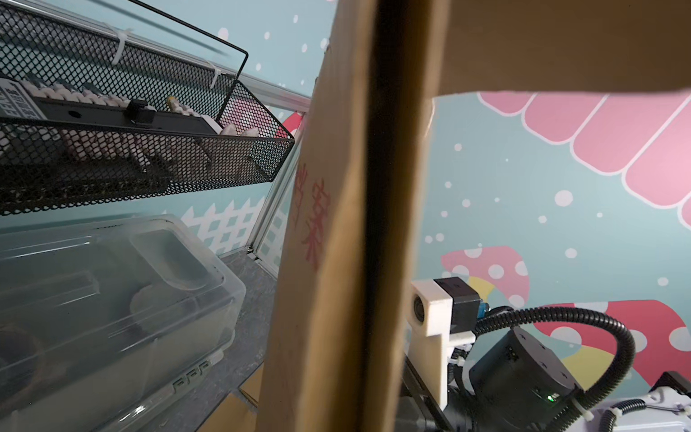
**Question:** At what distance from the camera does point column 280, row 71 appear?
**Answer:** approx. 62.5 cm

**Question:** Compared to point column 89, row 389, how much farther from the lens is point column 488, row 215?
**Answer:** approx. 43.4 cm

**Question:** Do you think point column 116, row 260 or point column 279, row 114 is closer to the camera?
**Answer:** point column 116, row 260

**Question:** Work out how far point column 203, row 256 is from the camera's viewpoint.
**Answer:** approx. 46.4 cm

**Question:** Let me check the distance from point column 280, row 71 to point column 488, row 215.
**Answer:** approx. 54.4 cm

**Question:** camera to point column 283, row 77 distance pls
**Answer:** approx. 64.6 cm

